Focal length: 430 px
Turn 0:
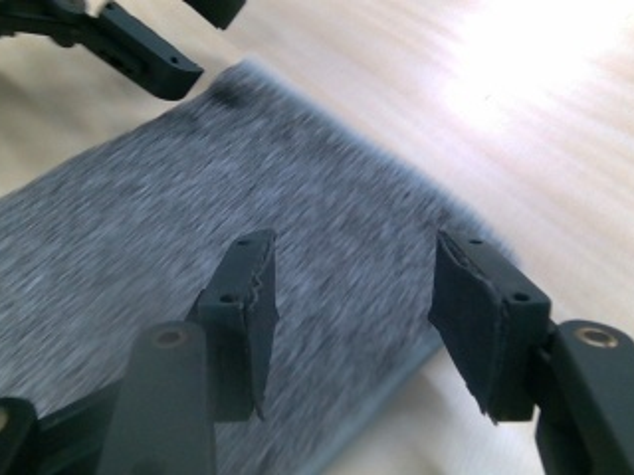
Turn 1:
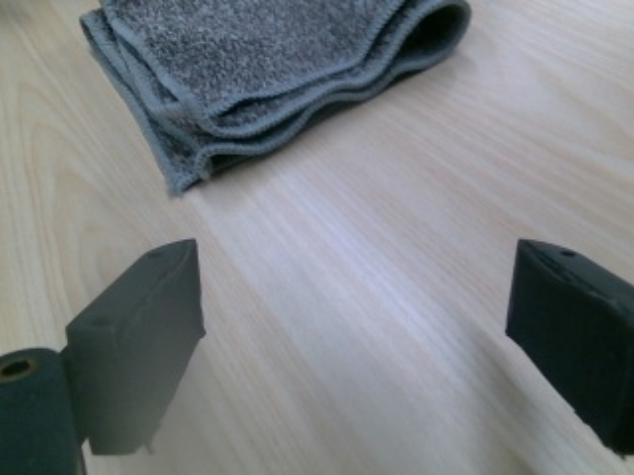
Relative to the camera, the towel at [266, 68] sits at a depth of 0.175 metres.
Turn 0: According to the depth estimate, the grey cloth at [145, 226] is 0.160 metres from the camera.
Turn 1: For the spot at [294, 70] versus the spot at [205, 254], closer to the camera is the spot at [205, 254].
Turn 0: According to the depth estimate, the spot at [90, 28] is 0.152 metres from the camera.
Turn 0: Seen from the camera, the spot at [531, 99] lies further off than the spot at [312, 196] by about 0.027 metres.
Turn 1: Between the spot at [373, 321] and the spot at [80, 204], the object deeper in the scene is the spot at [80, 204].
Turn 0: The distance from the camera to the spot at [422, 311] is 0.121 metres.
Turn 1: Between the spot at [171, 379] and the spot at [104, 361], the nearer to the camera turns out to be the spot at [104, 361].
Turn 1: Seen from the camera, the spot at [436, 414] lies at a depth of 0.111 metres.
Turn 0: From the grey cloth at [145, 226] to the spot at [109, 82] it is 0.104 metres.
